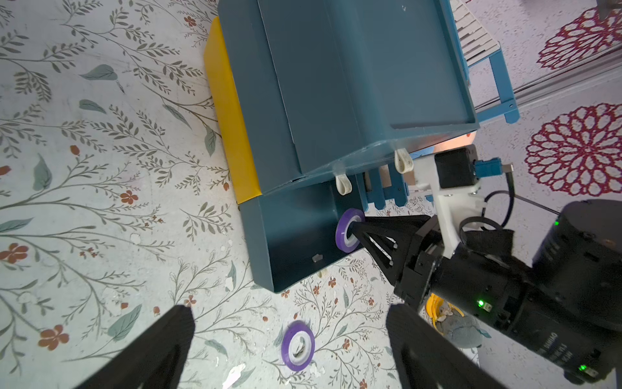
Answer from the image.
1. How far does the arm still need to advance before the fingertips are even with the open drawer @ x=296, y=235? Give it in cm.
21.1 cm
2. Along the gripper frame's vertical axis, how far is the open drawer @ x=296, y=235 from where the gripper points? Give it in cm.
11.9 cm down
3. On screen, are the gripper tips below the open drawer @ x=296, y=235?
yes
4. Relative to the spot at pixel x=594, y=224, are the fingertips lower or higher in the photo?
lower
